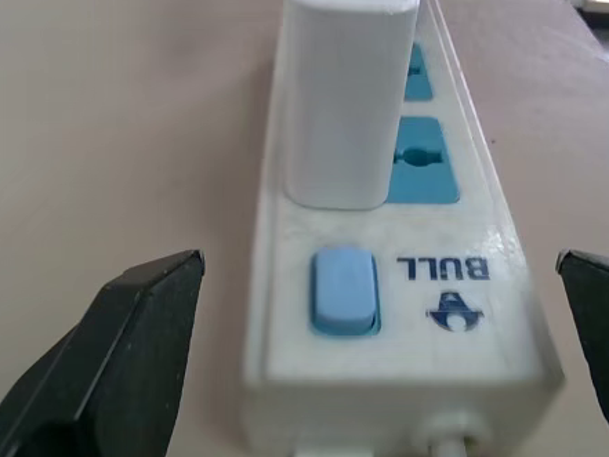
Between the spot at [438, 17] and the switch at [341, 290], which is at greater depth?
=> That would be the spot at [438, 17].
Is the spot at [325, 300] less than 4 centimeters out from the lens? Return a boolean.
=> False
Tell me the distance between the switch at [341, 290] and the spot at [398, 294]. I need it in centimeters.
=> Around 1.2 centimeters.
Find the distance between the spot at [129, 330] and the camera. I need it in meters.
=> Roughly 0.072 meters from the viewpoint.
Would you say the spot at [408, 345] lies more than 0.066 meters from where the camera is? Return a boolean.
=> True
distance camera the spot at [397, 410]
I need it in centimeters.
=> It's 10.1 centimeters away.
